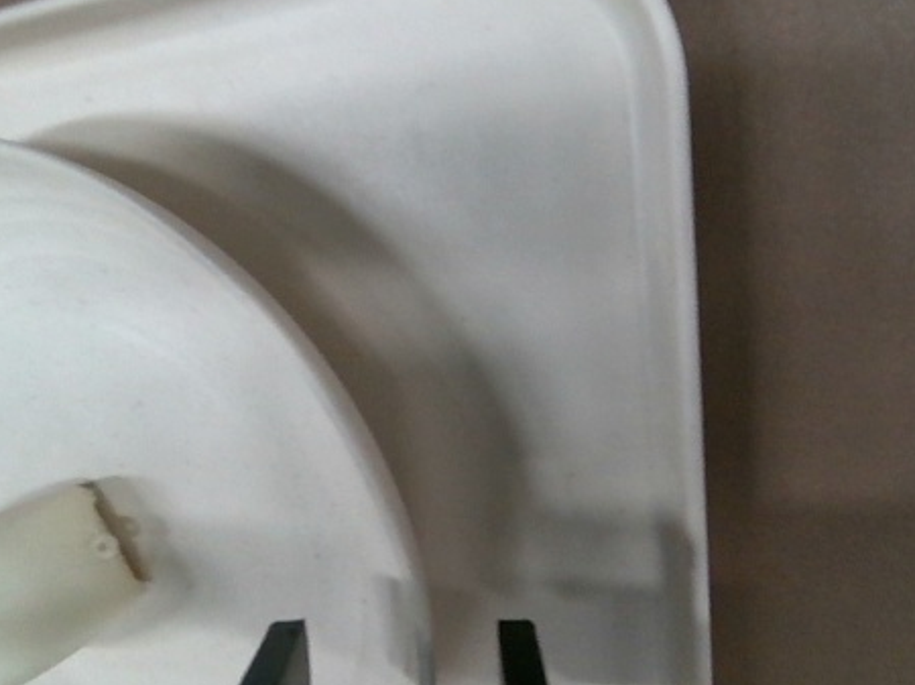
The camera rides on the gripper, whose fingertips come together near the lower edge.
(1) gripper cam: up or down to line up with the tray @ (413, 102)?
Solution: up
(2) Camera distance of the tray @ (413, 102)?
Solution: 14.1 cm
